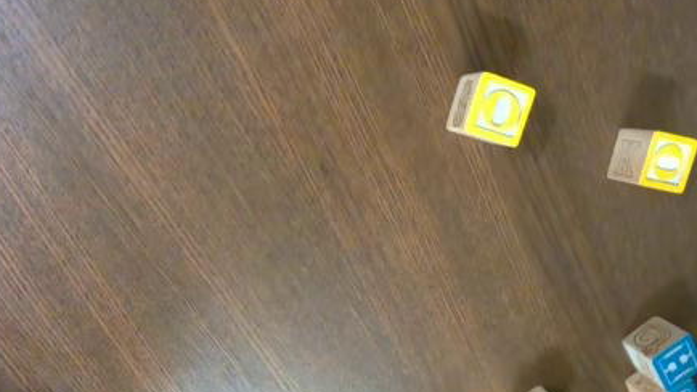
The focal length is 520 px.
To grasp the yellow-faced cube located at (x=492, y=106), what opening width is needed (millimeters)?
39 millimeters wide.
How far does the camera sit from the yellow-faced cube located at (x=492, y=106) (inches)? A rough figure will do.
The depth is 10 inches.
